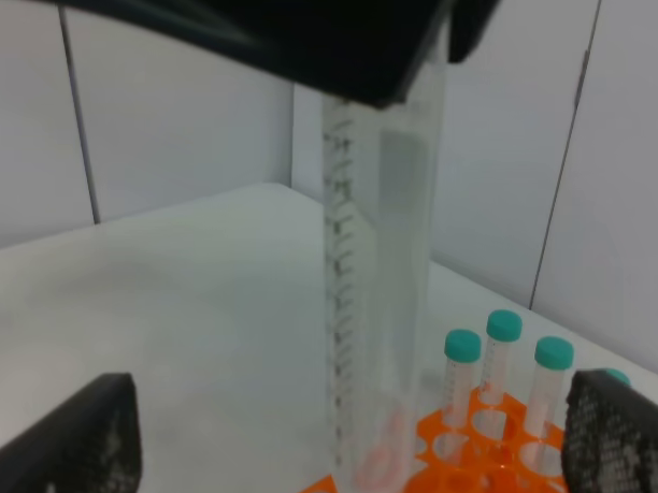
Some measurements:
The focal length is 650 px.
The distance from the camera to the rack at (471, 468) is 38.5 centimetres.
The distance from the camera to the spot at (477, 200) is 66.8 centimetres.
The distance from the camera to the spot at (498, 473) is 38.7 centimetres.
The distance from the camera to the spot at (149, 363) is 51.6 centimetres.
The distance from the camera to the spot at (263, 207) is 80.2 centimetres.
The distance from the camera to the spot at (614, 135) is 53.8 centimetres.
